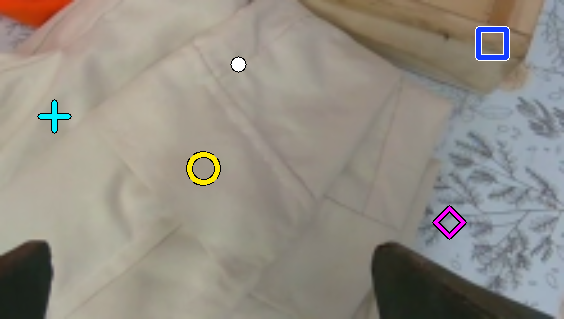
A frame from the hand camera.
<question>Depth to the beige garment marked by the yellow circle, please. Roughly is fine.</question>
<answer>About 28cm</answer>
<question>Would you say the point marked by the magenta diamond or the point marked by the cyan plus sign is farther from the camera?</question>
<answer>The point marked by the magenta diamond</answer>
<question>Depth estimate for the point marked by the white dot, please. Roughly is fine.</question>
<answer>About 31cm</answer>
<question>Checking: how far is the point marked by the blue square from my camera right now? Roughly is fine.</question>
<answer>About 33cm</answer>
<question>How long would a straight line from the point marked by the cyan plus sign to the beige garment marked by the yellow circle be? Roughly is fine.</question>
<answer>About 8cm</answer>
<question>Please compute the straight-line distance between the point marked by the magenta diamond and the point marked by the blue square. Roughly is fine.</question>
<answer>About 11cm</answer>
